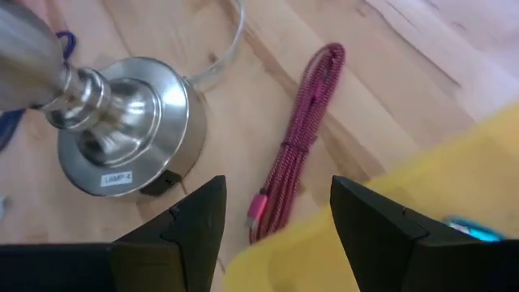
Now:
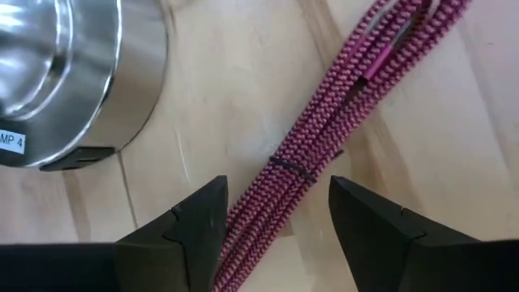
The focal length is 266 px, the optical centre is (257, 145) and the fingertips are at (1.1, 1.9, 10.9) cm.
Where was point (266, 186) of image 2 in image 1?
[283, 159]
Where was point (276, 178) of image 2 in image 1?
[287, 153]
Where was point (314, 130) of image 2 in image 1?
[299, 124]
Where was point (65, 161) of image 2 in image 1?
[155, 184]
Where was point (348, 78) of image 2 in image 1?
[307, 98]
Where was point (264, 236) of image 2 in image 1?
[288, 195]
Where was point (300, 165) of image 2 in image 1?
[297, 144]
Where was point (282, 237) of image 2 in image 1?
[299, 193]
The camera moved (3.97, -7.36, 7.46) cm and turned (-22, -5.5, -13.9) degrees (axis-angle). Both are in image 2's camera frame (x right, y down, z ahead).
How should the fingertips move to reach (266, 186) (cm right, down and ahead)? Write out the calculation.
Same point in image 1: (283, 159)
Lens distortion: small
Corrected for the turn = (283, 159) rotated by (22, 5.5, 13.9) degrees = (320, 64)
Disparity in y = 64 − 186 = -122 px
Pixels from centre = 64 − 145 = -81 px
Depth = (focal length × move down − pixels from centre × move ahead) ÷ disparity = (266 × (-7.36) − (-81) × 7.46) ÷ (-122) = (-1957.76 − (-604.26)) ÷ (-122) = -1353.5 ÷ (-122) = 11.1 cm
Right of the camera = (x − centre x) × depth ÷ focal length = (266 − 257) × 11.1 ÷ 266 = 0.4 cm
Down from the camera = (y − centre y) × depth ÷ focal length = (186 − 145) × 11.1 ÷ 266 = 1.7 cm
From the fingertips = (right, down, depth) − fingertips = (0.4, 1.7, 11.1) − (1.1, 1.9, 10.9) = (-0.7, -0.2, 0.2) cm
Between the fingers? yes
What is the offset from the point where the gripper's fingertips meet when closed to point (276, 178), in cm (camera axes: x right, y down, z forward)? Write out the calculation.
Same point in image 1: (287, 153)
Lens distortion: small
Corrected for the turn = (287, 153) rotated by (22, 5.5, 13.9) degrees = (326, 58)
Disparity in y = 58 − 178 = -120 px
Pixels from centre = 58 − 145 = -87 px
Depth = (focal length × move down − pixels from centre × move ahead) ÷ disparity = (266 × (-7.36) − (-87) × 7.46) ÷ (-120) = (-1957.76 − (-649.02)) ÷ (-120) = -1308.74 ÷ (-120) = 10.9 cm
Right of the camera = (x − centre x) × depth ÷ focal length = (276 − 257) × 10.9 ÷ 266 = 0.8 cm
Down from the camera = (y − centre y) × depth ÷ focal length = (178 − 145) × 10.9 ÷ 266 = 1.4 cm
From the fingertips = (right, down, depth) − fingertips = (0.8, 1.4, 10.9) − (1.1, 1.9, 10.9) = (-0.3, -0.5, 0.0) cm
Between the fingers? yes
